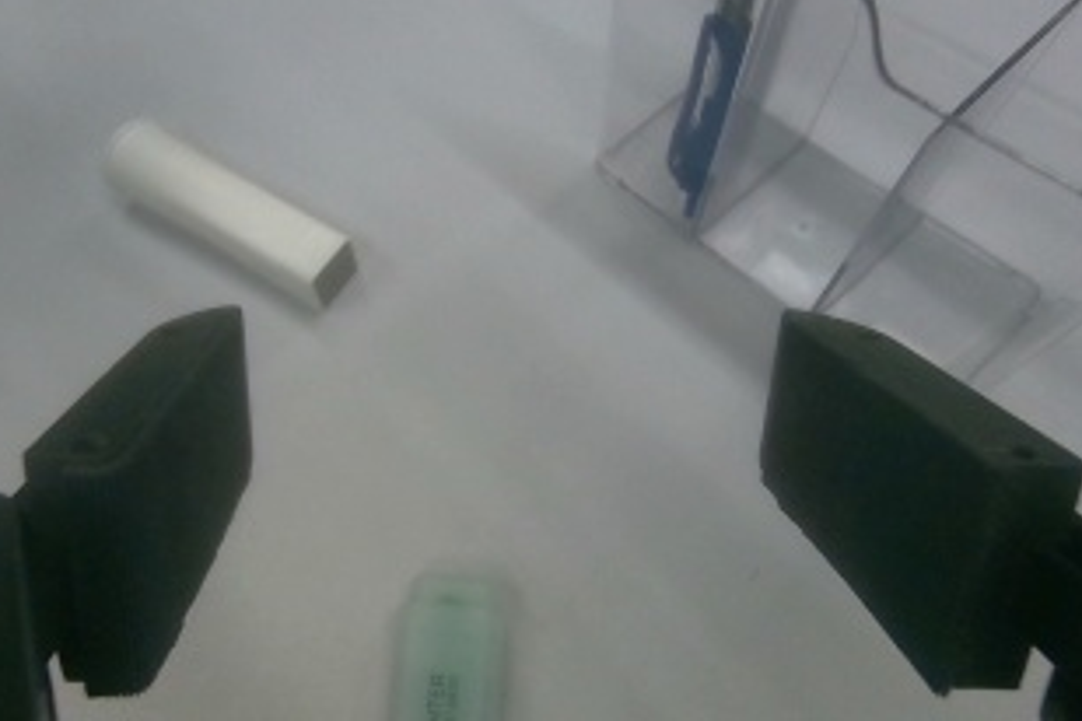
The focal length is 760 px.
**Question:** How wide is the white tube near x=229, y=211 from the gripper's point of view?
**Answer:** 2.3 centimeters.

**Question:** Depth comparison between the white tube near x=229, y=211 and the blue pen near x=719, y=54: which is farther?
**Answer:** The white tube.

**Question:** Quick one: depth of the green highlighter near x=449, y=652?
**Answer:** 16.9 centimeters.

